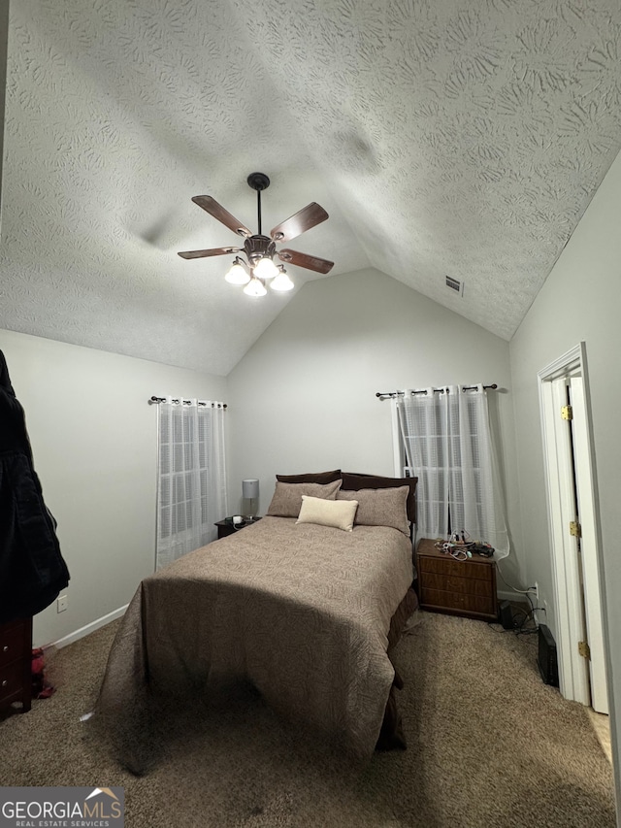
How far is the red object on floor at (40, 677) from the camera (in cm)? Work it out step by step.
Opposite edges: (40, 648), (44, 699)
True size ~ 31.6 cm
Size in pixels = sqrt((44 - 40)**2 + (699 - 648)**2) = 51 px
Focal length ~ 340 px
Depth = focal length * true size / size in pixels = 340 * 31.6 / 51 = 210.7 cm
